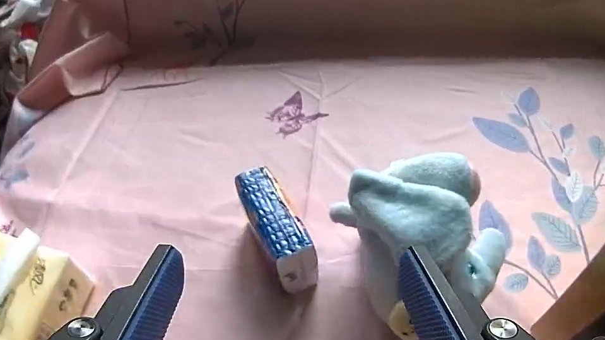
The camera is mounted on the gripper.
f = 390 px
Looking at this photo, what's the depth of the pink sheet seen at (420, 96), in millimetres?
It's roughly 358 millimetres from the lens.
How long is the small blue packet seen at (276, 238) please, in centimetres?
I make the small blue packet seen at (276, 238) about 8.8 centimetres.
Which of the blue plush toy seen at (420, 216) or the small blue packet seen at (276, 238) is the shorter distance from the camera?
the blue plush toy
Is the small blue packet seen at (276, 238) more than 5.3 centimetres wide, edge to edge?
no
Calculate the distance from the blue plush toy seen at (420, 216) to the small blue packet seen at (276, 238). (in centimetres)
That's roughly 8.5 centimetres.
